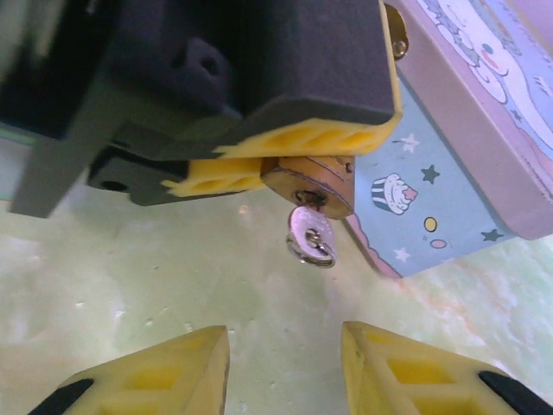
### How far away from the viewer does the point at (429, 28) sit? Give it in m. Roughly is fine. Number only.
0.11

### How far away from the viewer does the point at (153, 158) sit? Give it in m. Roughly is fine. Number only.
0.06

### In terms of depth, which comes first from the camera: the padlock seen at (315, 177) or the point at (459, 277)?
padlock seen at (315, 177)

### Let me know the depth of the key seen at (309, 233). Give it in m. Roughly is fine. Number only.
0.09

